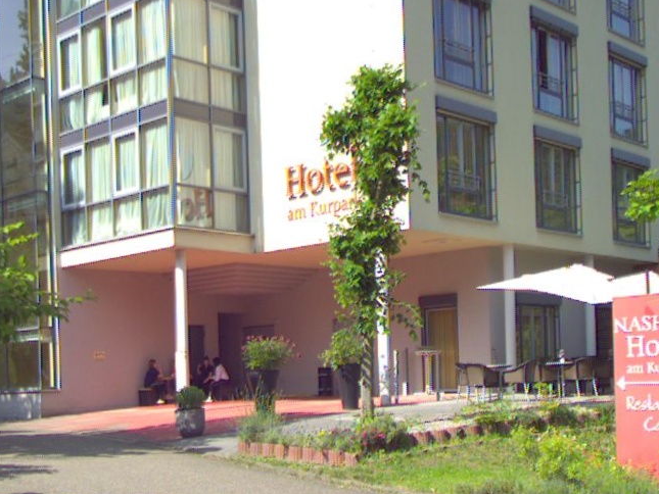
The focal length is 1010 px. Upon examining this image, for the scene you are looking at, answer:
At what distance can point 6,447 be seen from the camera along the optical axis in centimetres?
1540

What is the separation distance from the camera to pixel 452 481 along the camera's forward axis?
41.2ft

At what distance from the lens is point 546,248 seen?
28137mm

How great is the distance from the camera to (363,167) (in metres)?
16.3

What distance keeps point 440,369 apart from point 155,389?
25.3ft

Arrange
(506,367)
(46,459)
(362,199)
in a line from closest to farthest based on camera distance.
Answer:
1. (46,459)
2. (362,199)
3. (506,367)

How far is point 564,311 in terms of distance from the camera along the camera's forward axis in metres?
28.6

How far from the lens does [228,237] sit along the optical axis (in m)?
24.6

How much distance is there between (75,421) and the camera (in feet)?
74.1

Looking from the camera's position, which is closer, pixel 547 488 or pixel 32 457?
pixel 547 488

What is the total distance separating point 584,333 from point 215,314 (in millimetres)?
10505

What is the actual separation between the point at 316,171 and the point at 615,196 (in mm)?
9520

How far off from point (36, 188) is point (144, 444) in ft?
37.0

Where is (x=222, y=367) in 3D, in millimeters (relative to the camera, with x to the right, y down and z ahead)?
(-2980, 3236, 28023)

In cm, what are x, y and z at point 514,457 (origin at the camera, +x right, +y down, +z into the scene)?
(253, 282, 1419)

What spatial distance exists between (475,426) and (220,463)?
372 centimetres

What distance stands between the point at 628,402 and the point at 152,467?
19.8 feet

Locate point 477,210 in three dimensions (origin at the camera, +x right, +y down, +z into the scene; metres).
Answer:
(3.40, -0.76, 24.70)

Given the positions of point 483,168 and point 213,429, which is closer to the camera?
point 213,429

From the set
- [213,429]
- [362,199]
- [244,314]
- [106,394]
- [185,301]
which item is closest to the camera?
[362,199]

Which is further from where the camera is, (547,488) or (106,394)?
(106,394)

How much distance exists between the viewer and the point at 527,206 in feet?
85.8

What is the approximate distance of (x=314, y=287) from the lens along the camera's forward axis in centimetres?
2957
